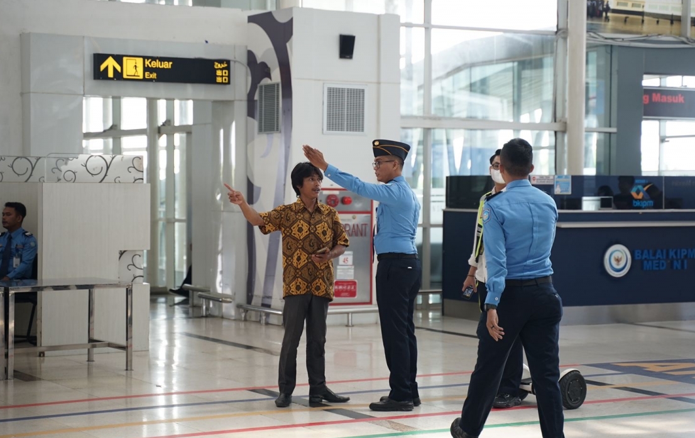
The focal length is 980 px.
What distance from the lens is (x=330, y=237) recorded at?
6.66 metres

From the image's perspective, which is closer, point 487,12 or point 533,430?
point 533,430

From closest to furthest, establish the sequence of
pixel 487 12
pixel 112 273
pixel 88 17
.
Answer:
pixel 112 273 → pixel 88 17 → pixel 487 12

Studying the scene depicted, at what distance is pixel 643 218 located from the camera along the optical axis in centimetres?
1190

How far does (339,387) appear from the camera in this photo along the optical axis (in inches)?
294

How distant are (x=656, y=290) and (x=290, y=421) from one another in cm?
719

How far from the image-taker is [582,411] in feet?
21.7

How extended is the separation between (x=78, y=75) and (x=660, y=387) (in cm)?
727

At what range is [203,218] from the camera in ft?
43.9

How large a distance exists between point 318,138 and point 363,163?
2.08 ft

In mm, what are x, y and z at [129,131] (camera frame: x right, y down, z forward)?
(-3565, -1421, 16079)

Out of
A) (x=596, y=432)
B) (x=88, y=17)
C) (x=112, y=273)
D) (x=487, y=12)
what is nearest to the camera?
(x=596, y=432)

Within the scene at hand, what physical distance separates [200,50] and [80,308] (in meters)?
4.12

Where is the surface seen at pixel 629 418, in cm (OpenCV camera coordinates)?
(183, 129, 637)

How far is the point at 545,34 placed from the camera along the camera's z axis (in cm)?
1485

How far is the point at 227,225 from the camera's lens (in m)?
12.4

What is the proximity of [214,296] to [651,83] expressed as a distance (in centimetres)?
828

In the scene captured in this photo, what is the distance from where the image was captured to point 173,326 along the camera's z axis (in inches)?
453

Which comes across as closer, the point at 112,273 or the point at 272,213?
the point at 272,213

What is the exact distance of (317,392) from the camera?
6.70 metres

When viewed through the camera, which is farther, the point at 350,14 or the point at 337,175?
the point at 350,14

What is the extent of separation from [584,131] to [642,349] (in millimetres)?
5978

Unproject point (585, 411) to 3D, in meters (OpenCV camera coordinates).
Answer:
(1.60, 1.29, 6.61)
